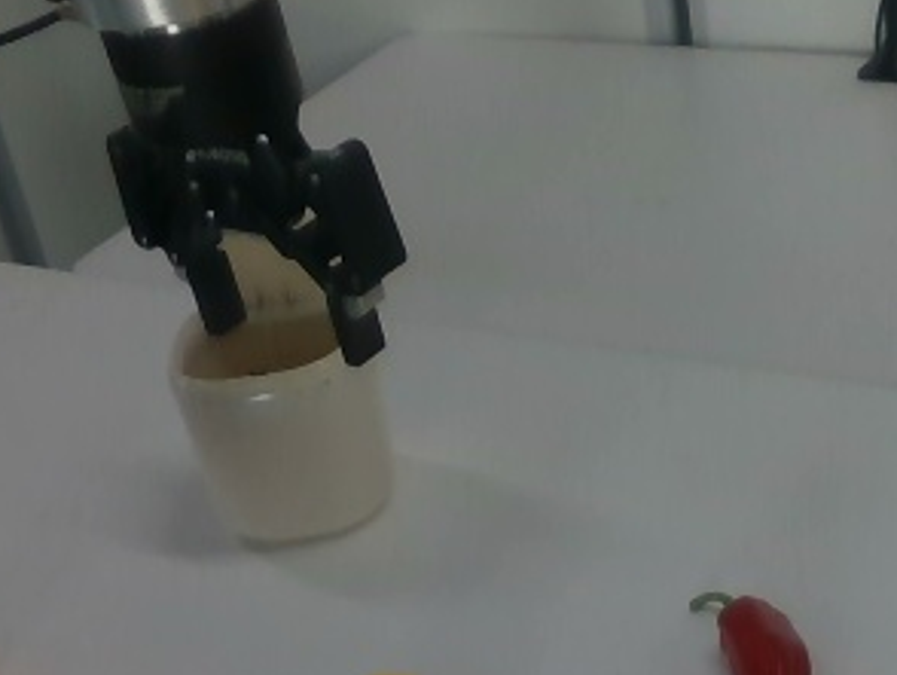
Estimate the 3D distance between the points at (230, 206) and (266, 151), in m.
0.04
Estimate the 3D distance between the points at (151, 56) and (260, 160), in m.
0.06
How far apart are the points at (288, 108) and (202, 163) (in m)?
0.05
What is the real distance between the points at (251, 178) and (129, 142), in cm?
8.0
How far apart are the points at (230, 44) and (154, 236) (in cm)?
14.1
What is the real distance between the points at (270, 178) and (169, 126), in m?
0.05
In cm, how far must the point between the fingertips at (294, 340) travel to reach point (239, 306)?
4.4
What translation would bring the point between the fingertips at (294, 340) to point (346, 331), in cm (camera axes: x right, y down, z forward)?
3.1, -0.1, -4.4
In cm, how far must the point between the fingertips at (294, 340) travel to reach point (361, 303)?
6.4
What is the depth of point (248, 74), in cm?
76.8
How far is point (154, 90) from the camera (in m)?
0.76
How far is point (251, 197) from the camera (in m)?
0.80
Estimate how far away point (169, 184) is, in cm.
86.5
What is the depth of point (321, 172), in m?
0.77
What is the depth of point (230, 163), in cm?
80.3
